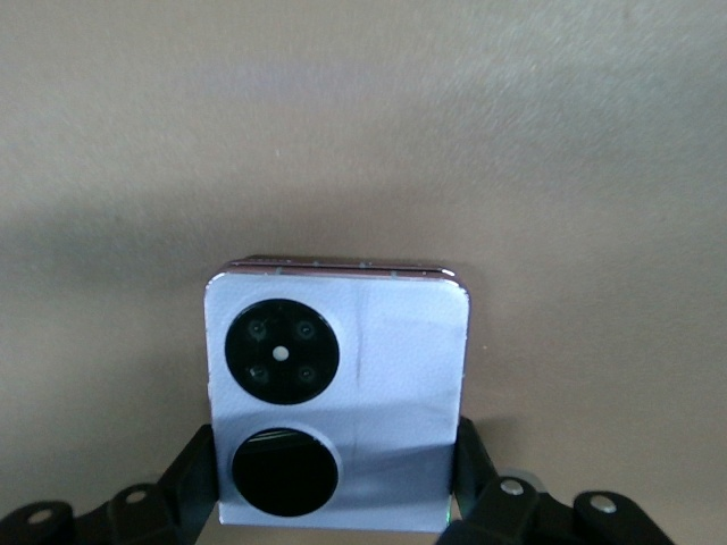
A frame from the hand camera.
- What is the distance between the spot at pixel column 495, row 86 and the phone at column 337, row 399, measured point to point? Round it. Use a full sentence.
- The straight-line distance between the spot at pixel column 495, row 86 and the phone at column 337, row 399 is 0.10 meters.
- Roughly how far is the spot at pixel column 575, row 492 from the spot at pixel column 541, row 144 in the actual scene? Round it. Use a full sentence.
- From the spot at pixel column 575, row 492 to the spot at pixel column 541, row 144 it is 0.12 meters.
- I'd like the distance from the camera to the spot at pixel column 495, row 86. Round it. Use a full sentence.
- The range from the camera to the spot at pixel column 495, row 86 is 0.12 meters.
